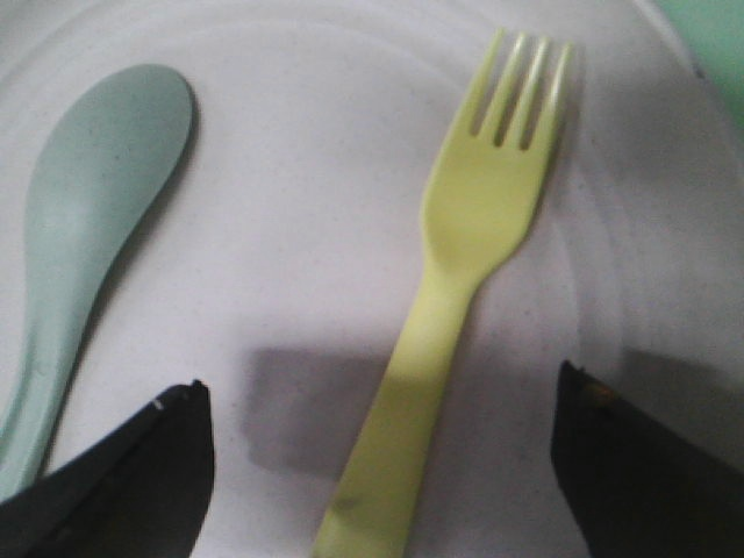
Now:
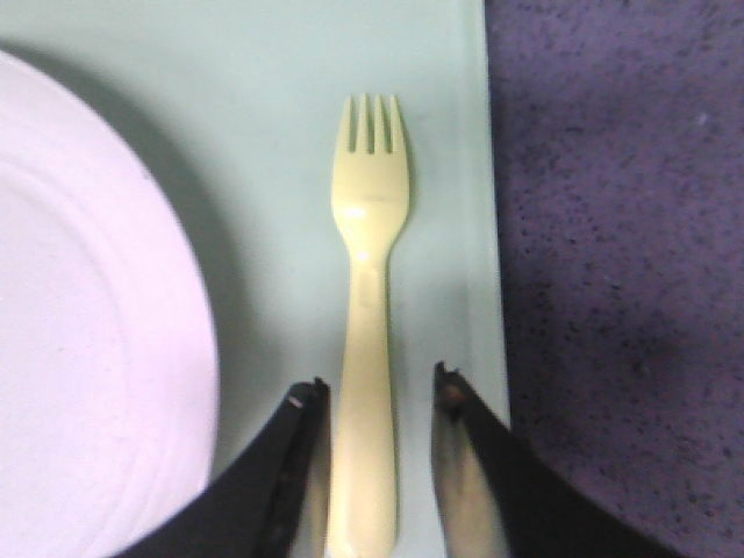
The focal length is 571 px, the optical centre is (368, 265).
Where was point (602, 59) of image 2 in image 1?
out of view
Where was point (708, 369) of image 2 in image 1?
out of view
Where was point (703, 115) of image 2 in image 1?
out of view
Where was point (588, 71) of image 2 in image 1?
out of view
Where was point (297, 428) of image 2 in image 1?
on the gripper
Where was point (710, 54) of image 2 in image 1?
out of view
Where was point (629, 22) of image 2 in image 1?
out of view
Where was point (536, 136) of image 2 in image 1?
out of view
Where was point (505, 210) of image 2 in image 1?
out of view
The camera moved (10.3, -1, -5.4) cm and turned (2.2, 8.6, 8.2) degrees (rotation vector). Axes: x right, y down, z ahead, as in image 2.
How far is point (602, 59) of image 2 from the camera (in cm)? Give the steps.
Match in image 1: out of view, so can't triangulate
Estimated depth ~ 20.1 cm
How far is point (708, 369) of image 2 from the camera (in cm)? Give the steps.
Match in image 1: out of view, so can't triangulate
Estimated depth ~ 18.9 cm
